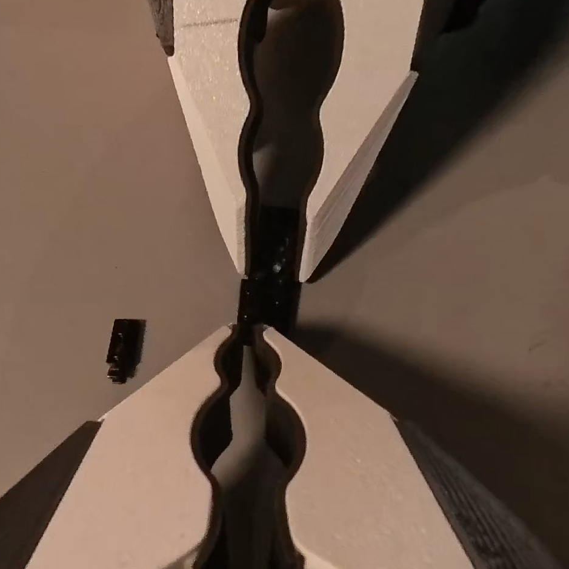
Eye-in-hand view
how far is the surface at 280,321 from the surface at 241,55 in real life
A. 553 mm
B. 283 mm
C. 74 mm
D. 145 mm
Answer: C. 74 mm
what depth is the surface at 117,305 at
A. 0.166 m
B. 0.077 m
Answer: A. 0.166 m
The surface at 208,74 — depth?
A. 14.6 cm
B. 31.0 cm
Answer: A. 14.6 cm
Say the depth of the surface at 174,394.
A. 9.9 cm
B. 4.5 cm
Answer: A. 9.9 cm
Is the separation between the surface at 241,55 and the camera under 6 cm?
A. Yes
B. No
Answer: B. No
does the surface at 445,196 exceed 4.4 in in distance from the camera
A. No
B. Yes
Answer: B. Yes
